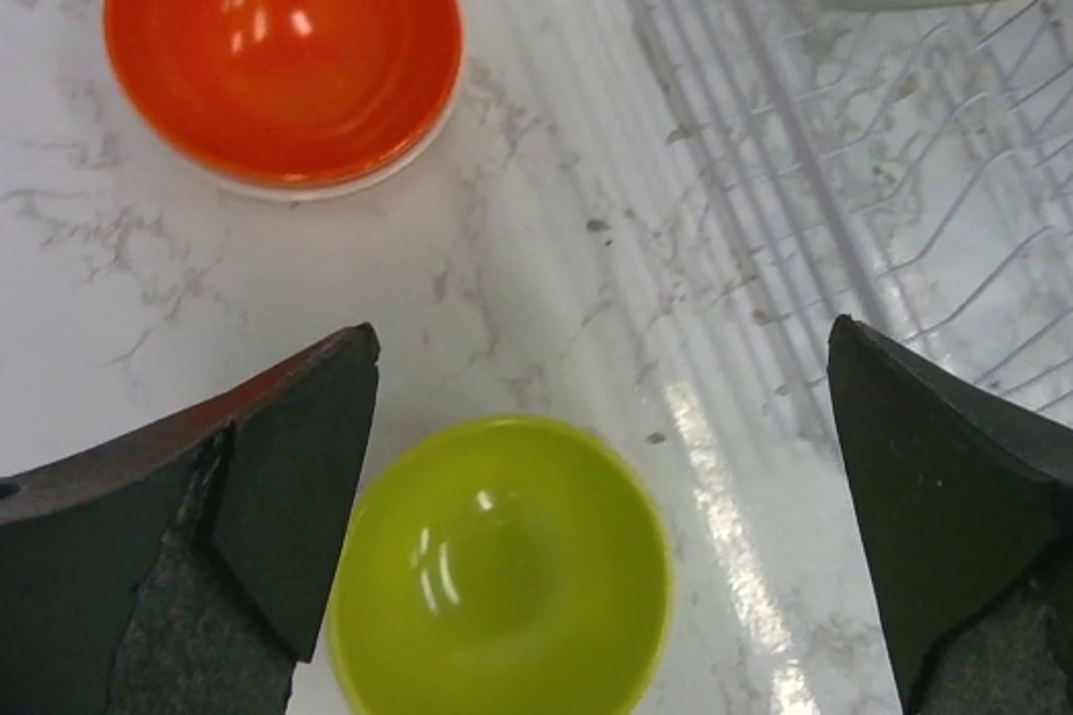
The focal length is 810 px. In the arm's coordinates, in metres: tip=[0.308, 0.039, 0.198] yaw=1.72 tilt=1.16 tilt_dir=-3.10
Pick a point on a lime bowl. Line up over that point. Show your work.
Lime bowl: pixel (500, 568)
Where the gripper would land: (499, 409)
Offset right in the image: about 0.000 m
Offset up in the image: about -0.059 m
Image right, in the arm's axes = (cos(yaw), sin(yaw)) = (cos(1.72), sin(1.72)) = (-0.149, 0.989)
Image up, in the arm's axes = (-sin(yaw), cos(yaw)) = (-0.989, -0.149)
Move = offset right * image right + offset up * image up = 0.000 * (-0.149, 0.989) + (-0.059) * (-0.989, -0.149) = (0.058, 0.009) m
Target = tip + move = (0.308, 0.039) + (0.058, 0.009) = (0.366, 0.048) m
Distance to move = sqrt(0.058^2 + 0.009^2) = 0.059 m
Lined up to begin with (within 0.02 m)? 0.059 >= 0.02, so no
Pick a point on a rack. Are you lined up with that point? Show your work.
Rack: pixel (763, 218)
Where the gripper would land: (499, 409)
Offset right in the image: about 0.121 m
Offset up in the image: about 0.089 m
Image right, in the arm's axes = (cos(yaw), sin(yaw)) = (cos(1.72), sin(1.72)) = (-0.149, 0.989)
Image up, in the arm's axes = (-sin(yaw), cos(yaw)) = (-0.989, -0.149)
Move = offset right * image right + offset up * image up = 0.121 * (-0.149, 0.989) + 0.089 * (-0.989, -0.149) = (-0.106, 0.106) m
Target = tip + move = (0.308, 0.039) + (-0.106, 0.106) = (0.202, 0.145) m
Distance to move = sqrt((-0.106)^2 + 0.106^2) = 0.150 m
Lined up (within 0.02 m)? 0.150 >= 0.02, so no
